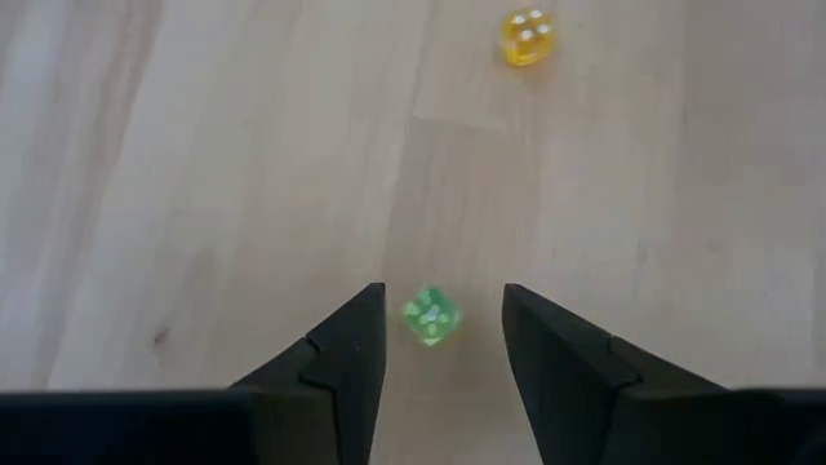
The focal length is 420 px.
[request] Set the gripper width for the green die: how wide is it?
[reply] 14 mm
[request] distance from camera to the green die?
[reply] 125 mm
